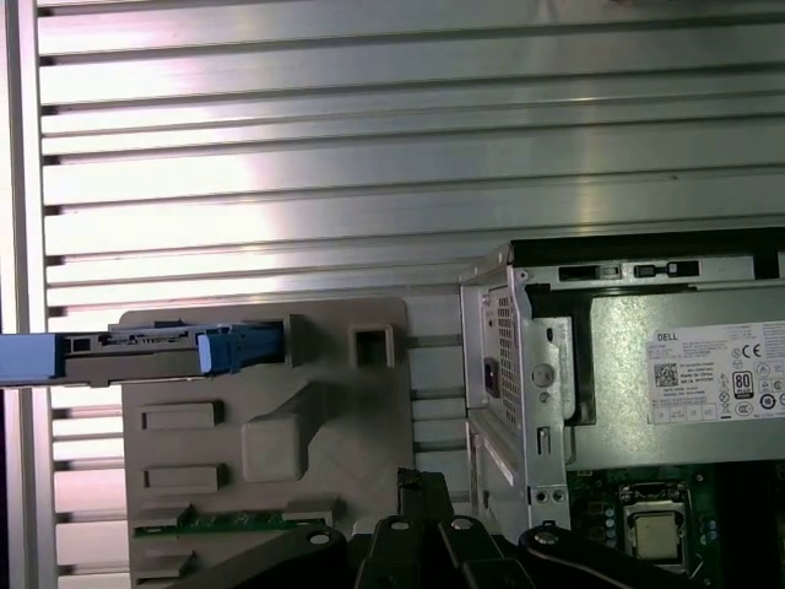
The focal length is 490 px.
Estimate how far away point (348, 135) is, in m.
0.379
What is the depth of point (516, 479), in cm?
21.3
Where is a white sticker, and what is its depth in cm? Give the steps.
Position in the image: (715, 373)
Edges: (714, 326), (720, 419)
Size in the image = sqrt((720 - 714)**2 + (419 - 326)**2) = 93 px
Real size ~ 4.1 cm
Distance from the camera = focal length * real size / size in the image = 490 * 4.1 / 93 = 21.6 cm
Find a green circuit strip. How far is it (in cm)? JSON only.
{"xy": [233, 522], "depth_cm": 34.9}
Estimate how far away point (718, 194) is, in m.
0.376
